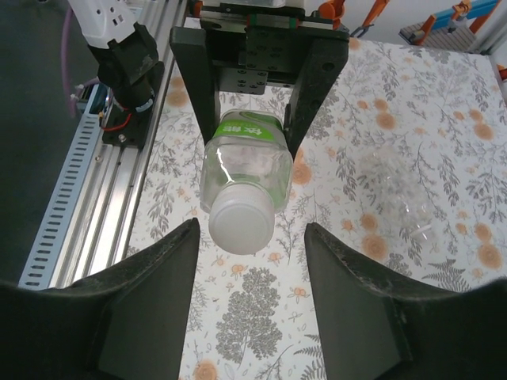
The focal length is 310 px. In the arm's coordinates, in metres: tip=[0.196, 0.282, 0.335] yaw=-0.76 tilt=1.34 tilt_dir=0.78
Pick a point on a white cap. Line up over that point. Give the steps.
White cap: pixel (242, 221)
Going straight down, the gripper lands at: (251, 230)
Gap right in the picture ≈ -0.004 m
Gap up in the picture ≈ 0.003 m
Picture right, in the arm's axes = (cos(yaw), sin(yaw)) = (cos(-0.76), sin(-0.76)) = (0.725, -0.689)
Picture up, in the arm's axes = (-sin(yaw), cos(yaw)) = (0.689, 0.725)
Move = gap right × picture right + gap up × picture up = -0.004 × (0.725, -0.689) + 0.003 × (0.689, 0.725) = (-0.001, 0.005) m
Target = tip + move = (0.196, 0.282) + (-0.001, 0.005) = (0.195, 0.287) m
Distance to move = √((-0.001)² + 0.005²) = 0.005 m
Lined up before moving (within 0.02 m)? 0.005 < 0.02, so yes
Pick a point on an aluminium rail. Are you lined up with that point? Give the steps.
Aluminium rail: pixel (86, 198)
Going straight down, the gripper lands at: (251, 230)
Gap right in the picture ≈ -0.227 m
Gap up in the picture ≈ 0.154 m
Picture right, in the arm's axes = (cos(yaw), sin(yaw)) = (cos(-0.76), sin(-0.76)) = (0.725, -0.689)
Picture up, in the arm's axes = (-sin(yaw), cos(yaw)) = (0.689, 0.725)
Move = gap right × picture right + gap up × picture up = -0.227 × (0.725, -0.689) + 0.154 × (0.689, 0.725) = (-0.058, 0.268) m
Target = tip + move = (0.196, 0.282) + (-0.058, 0.268) = (0.138, 0.550) m
Distance to move = √((-0.058)² + 0.268²) = 0.274 m
Lined up (within 0.02 m)? 0.274 ≥ 0.02, so no
